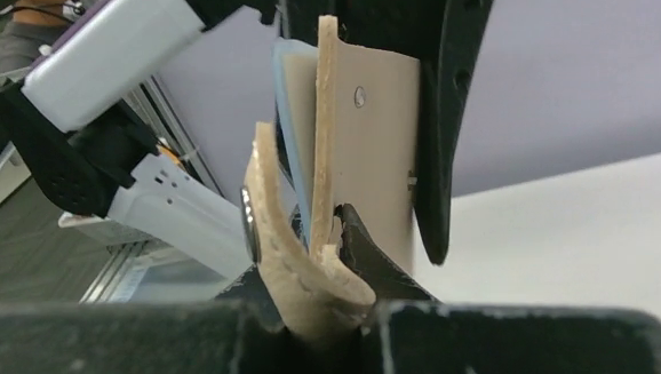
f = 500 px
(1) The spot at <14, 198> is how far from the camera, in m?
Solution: 4.14
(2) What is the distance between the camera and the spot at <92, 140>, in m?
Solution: 0.43
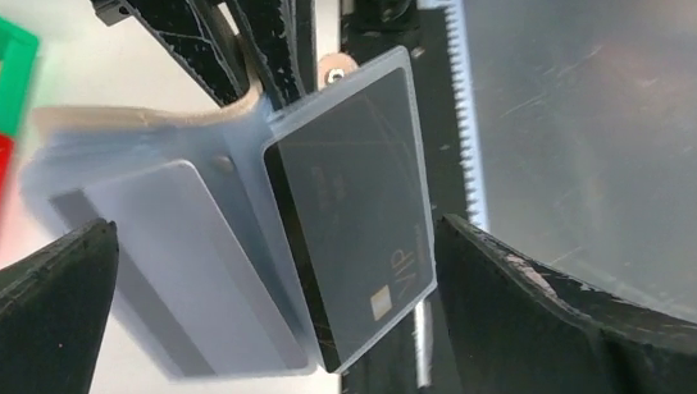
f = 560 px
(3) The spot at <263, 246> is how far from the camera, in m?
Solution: 0.15
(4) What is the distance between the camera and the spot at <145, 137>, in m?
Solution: 0.13
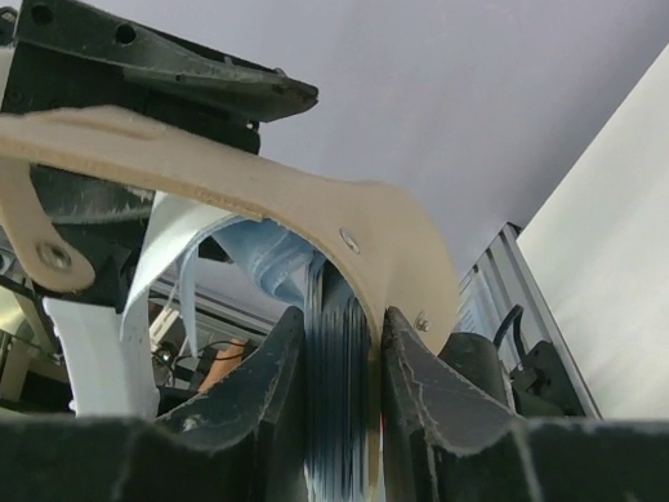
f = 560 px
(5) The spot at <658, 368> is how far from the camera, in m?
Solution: 0.41
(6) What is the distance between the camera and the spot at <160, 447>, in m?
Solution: 0.04
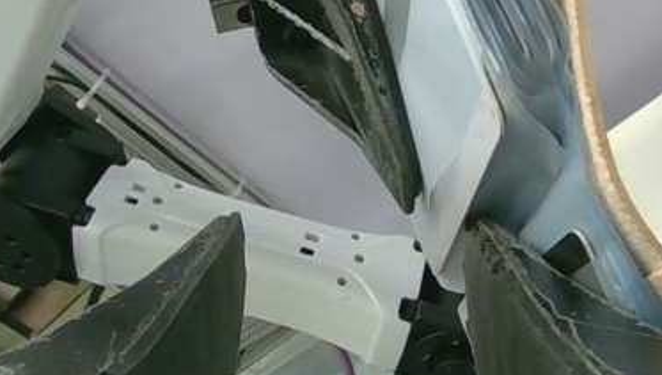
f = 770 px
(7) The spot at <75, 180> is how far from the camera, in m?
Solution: 0.45
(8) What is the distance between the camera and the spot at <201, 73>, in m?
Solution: 0.75
